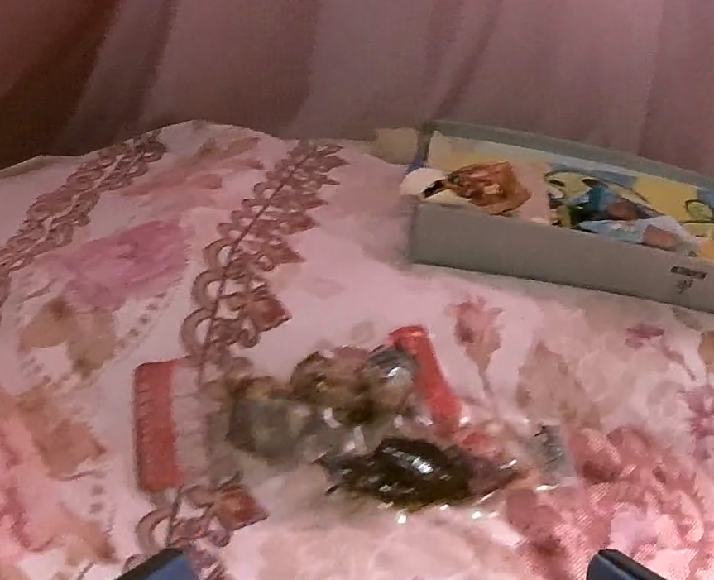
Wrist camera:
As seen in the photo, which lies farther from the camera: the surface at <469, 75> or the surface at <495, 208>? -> surface at <469, 75>
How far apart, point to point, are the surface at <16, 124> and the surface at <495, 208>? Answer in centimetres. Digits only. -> 47.8
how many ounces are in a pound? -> there are 16 ounces in a pound.
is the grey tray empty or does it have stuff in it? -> it has some colorful stuff in it.
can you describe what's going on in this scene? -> a floral cloth in pinks and browns covers the surface, with some shiny clear plastic packaging holding dark items lying in the middle. a shallow grey tray with colorful things in it sits at the back right, and pinkish fabric hangs behind it all. the tips of the gripper just show at the bottom edge.
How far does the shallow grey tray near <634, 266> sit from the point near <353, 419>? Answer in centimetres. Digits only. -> 19.8
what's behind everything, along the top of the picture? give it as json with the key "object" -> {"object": "pinkish hanging fabric"}
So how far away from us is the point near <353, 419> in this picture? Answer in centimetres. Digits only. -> 25.2
